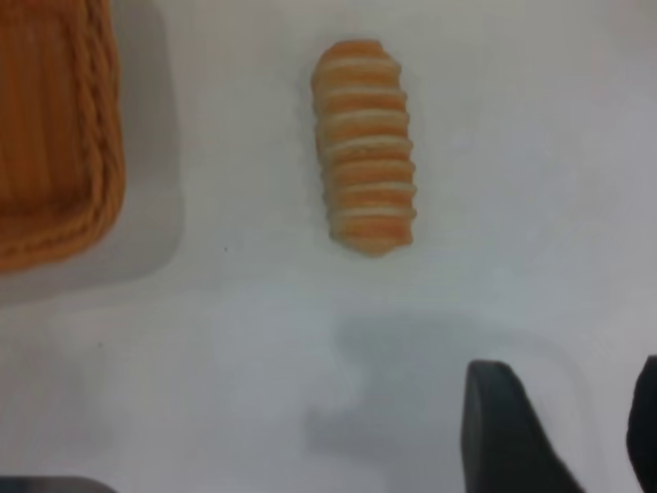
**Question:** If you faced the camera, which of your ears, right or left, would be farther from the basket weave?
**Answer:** left

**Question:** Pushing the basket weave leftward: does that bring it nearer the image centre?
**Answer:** no

